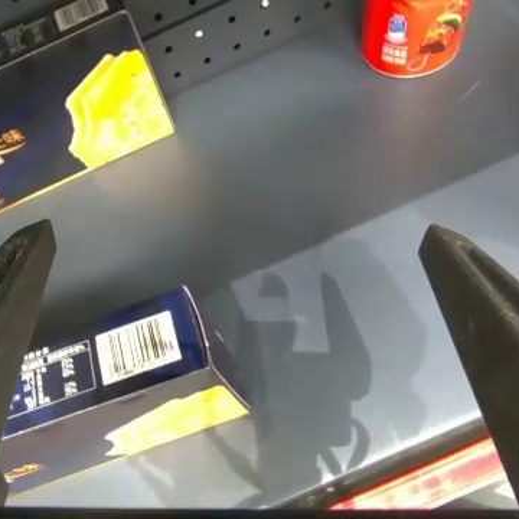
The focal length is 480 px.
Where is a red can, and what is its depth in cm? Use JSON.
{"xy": [413, 28], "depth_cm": 28.5}
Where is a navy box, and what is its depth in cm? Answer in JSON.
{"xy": [29, 107], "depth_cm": 28.8}
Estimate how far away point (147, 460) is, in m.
0.25
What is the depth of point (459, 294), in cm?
10.6
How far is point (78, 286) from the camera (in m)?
0.31
